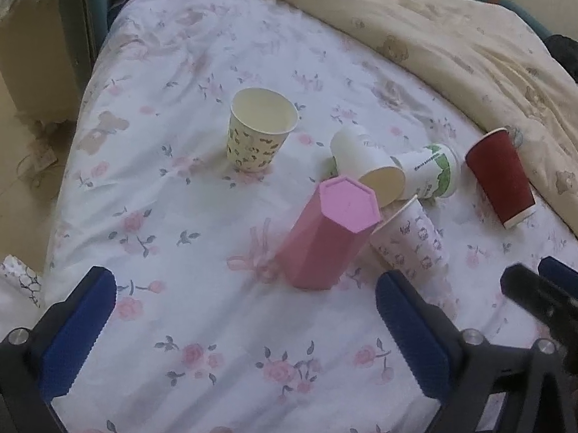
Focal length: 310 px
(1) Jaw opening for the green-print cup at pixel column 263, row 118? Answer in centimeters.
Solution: 5.6 cm
